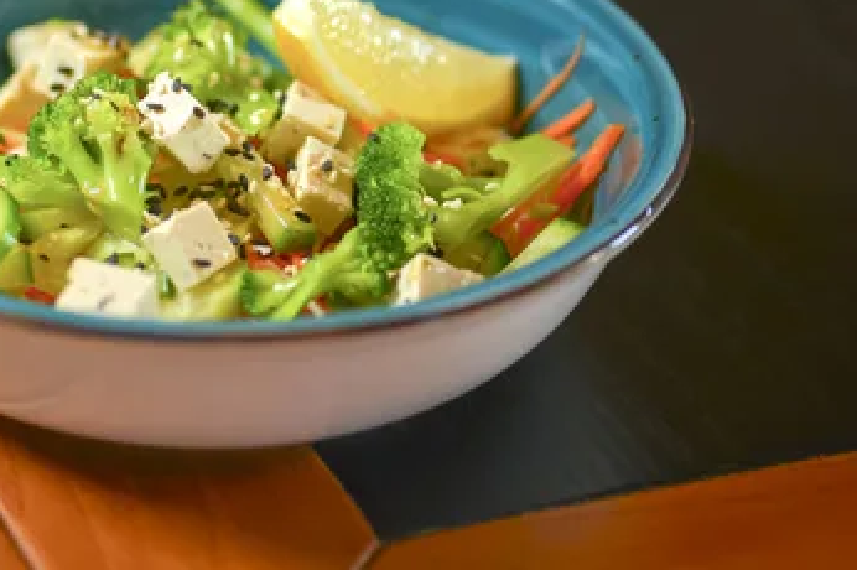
Q1. Before I do anything, I need to know how wide the lemon wedge is. Measure in centimetres. Roughly is fine. Spell it out.
A1. two centimetres

Q2. Find the distance between the lemon wedge at [390, 65] and the white cheese cube at [110, 291]. Measure in centimetres. Roughly is fine. Spell it out.
A2. ten centimetres

